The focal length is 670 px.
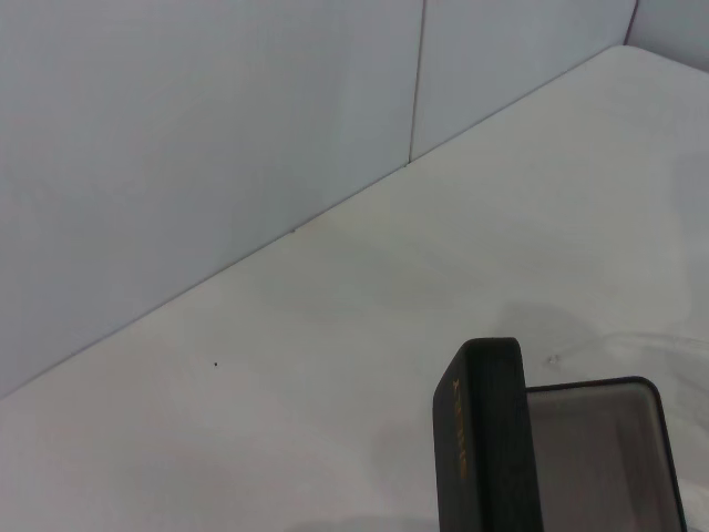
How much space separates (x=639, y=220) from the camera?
1.909 ft

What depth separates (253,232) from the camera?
0.56 m

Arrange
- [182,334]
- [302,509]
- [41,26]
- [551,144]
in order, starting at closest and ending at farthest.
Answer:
[41,26] < [302,509] < [182,334] < [551,144]

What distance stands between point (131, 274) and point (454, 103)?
0.34m

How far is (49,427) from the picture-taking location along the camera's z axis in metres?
0.47

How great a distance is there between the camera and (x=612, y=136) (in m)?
0.67

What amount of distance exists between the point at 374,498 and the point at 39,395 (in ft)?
0.82

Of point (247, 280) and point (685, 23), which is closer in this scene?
point (247, 280)

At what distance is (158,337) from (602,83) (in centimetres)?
54.0

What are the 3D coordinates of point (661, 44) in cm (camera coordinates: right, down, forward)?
(37.0, -26.4, 80.2)

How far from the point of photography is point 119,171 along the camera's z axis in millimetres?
434

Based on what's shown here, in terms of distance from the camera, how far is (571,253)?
1.818 feet

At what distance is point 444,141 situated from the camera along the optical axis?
0.66 meters

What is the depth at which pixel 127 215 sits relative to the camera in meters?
0.46

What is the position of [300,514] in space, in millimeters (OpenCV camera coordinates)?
(-29, 153, 423)

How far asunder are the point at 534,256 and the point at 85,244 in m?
0.34

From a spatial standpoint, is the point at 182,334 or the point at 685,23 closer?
the point at 182,334

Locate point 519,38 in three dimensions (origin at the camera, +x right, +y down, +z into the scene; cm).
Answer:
(17.0, -22.8, 67.2)

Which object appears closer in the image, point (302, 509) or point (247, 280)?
point (302, 509)

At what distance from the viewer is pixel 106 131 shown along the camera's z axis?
1.350 ft

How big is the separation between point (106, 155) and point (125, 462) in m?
0.20

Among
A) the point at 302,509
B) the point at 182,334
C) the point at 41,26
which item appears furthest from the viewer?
the point at 182,334

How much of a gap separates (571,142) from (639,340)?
0.25m
